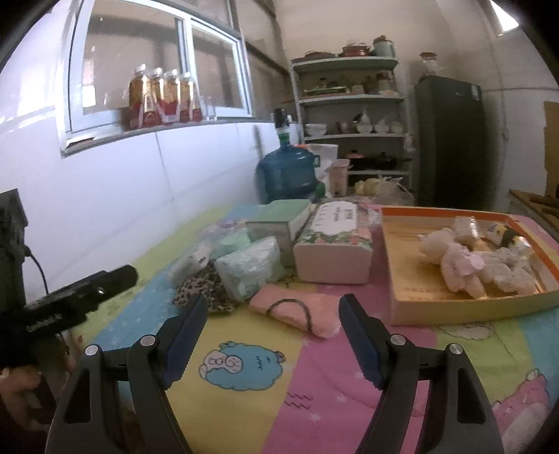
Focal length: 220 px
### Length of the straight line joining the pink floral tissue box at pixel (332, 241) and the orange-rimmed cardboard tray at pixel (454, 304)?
approx. 13.9 cm

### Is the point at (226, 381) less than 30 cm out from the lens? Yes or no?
yes

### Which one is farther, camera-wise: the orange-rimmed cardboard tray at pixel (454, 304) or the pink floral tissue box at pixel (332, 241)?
the pink floral tissue box

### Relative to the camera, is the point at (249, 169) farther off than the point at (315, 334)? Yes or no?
yes

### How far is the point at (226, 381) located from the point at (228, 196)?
approx. 68.7 cm

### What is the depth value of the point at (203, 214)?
approx. 56.6 cm

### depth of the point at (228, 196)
approx. 76.5 cm

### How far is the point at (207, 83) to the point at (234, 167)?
approx. 43.5 cm

